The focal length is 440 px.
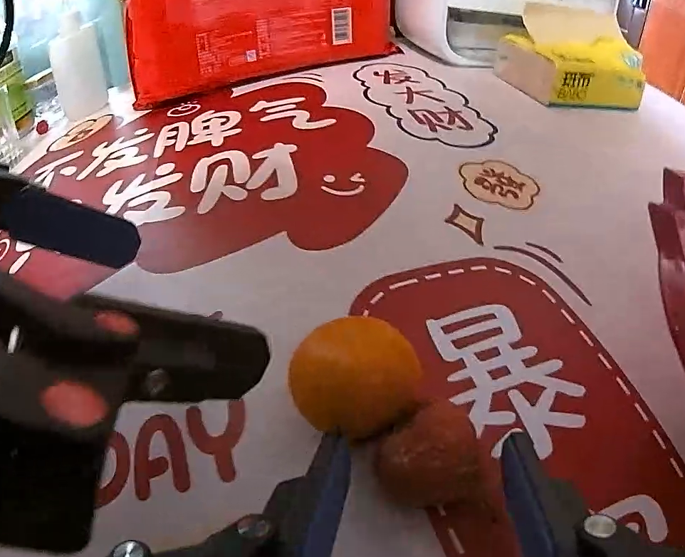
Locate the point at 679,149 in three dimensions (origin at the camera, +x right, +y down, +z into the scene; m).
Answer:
(0.307, -0.135, 0.308)

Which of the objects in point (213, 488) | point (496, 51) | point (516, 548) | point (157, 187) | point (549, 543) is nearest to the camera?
point (549, 543)

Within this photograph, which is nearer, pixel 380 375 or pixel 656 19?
pixel 380 375

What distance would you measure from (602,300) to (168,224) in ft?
0.746

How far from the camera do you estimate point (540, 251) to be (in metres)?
0.199

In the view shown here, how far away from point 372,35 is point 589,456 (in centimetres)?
45.3

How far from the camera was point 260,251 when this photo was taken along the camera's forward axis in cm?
20.7

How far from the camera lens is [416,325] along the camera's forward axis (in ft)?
0.551

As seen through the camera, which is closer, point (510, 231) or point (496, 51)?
point (510, 231)

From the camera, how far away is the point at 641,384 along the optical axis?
13.8 cm

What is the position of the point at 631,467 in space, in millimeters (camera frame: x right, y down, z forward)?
(98, 64, 115)

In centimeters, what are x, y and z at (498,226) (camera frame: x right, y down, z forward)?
(7.9, -2.8, 21.3)

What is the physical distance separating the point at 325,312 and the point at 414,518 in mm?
88

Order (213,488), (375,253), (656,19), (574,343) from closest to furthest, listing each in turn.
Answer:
1. (213,488)
2. (574,343)
3. (375,253)
4. (656,19)

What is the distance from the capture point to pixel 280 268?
197 millimetres

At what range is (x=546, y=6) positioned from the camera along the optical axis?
13.44 inches

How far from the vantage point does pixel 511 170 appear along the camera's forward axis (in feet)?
0.843

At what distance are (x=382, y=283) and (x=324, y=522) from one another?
0.382ft

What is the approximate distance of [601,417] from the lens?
0.429ft

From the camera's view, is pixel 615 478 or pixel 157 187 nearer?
pixel 615 478

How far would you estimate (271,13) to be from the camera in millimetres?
366

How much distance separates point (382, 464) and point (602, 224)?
0.193 meters

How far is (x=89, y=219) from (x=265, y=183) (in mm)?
130
